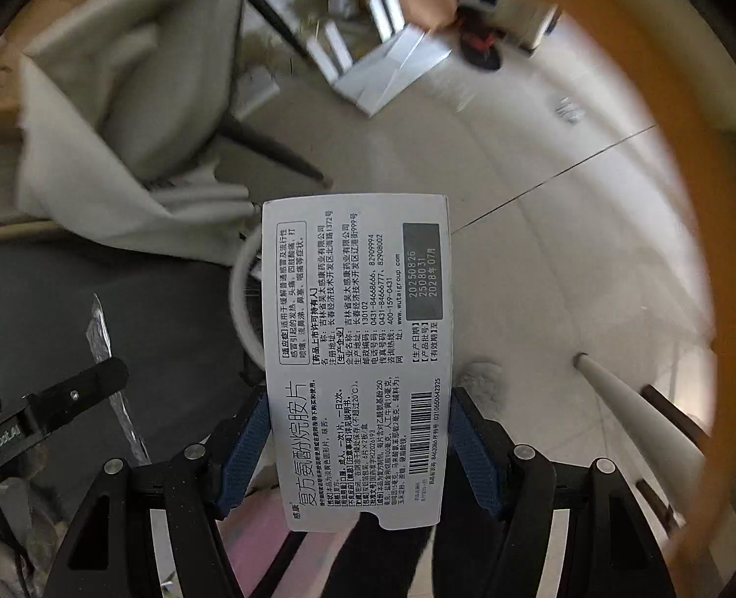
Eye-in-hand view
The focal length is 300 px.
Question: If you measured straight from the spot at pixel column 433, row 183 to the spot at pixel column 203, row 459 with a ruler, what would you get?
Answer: ~0.622 m

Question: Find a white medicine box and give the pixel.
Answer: column 356, row 333

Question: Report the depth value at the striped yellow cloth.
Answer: I don't see the striped yellow cloth anywhere in the frame.

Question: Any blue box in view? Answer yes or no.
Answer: No

